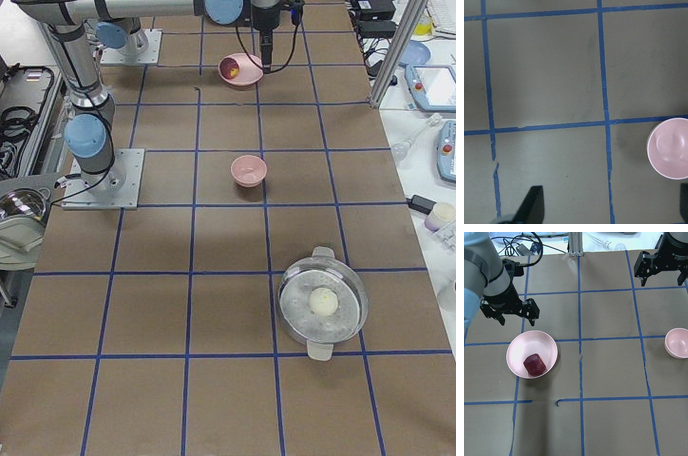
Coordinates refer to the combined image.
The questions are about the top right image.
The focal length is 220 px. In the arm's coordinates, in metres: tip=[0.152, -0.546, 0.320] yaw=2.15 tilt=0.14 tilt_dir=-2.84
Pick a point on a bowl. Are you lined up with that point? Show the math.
Bowl: at (677, 148)
Where the gripper would land: (595, 140)
Offset right in the image: about 0.173 m
Offset up in the image: about -0.020 m
Image right, in the arm's axes = (cos(yaw), sin(yaw)) = (cos(2.15), sin(2.15)) = (-0.547, 0.837)
Image up, in the arm's axes = (-sin(yaw), cos(yaw)) = (-0.837, -0.547)
Move = offset right * image right + offset up * image up = 0.173 * (-0.547, 0.837) + (-0.020) * (-0.837, -0.547) = (-0.078, 0.156) m
New position = tip + move = (0.152, -0.546) + (-0.078, 0.156) = (0.074, -0.390) m
Length of the move = sqrt((-0.078)^2 + 0.156^2) = 0.174 m
Lined up (within 0.02 m)? 0.174 >= 0.02, so no
